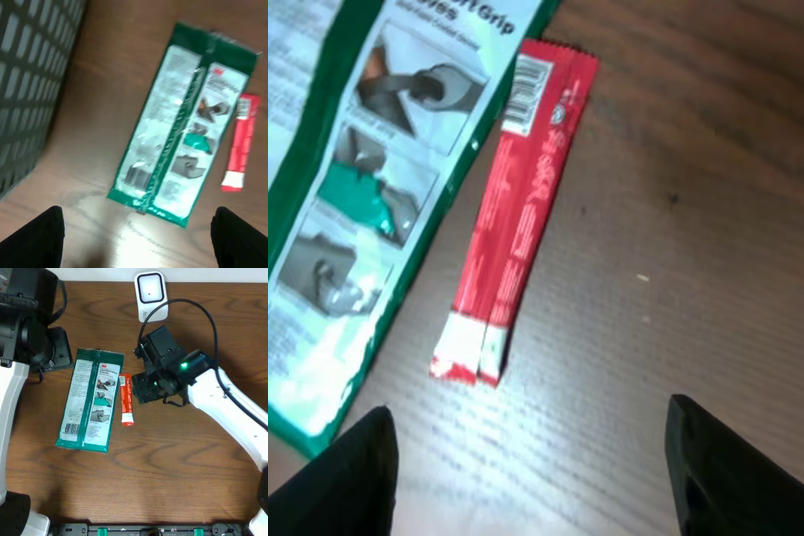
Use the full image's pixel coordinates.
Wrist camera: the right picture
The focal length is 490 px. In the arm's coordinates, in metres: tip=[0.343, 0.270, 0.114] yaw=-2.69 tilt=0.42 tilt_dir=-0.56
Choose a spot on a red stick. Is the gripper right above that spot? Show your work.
Red stick: pixel (517, 208)
Going straight down, the gripper lands at: (586, 323)
Error right in the image ≈ -0.030 m
Error up in the image ≈ 0.051 m
Image right, in the arm's axes = (cos(yaw), sin(yaw)) = (cos(-2.69), sin(-2.69)) = (-0.900, -0.436)
Image up, in the arm's axes = (-sin(yaw), cos(yaw)) = (0.436, -0.900)
Move = error right × image right + error up × image up = -0.030 × (-0.900, -0.436) + 0.051 × (0.436, -0.900) = (0.049, -0.033) m
Goal = tip + move = (0.343, 0.270) + (0.049, -0.033) = (0.392, 0.237) m
Length of the move = √(0.049² + (-0.033)²) = 0.059 m
Lined up (within 0.02 m)? 0.059 ≥ 0.02, so no
